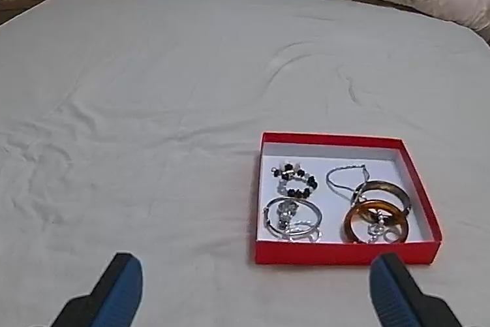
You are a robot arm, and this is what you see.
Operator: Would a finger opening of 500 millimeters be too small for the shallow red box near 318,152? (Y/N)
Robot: N
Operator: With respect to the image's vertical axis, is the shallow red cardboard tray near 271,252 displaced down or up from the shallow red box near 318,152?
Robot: down
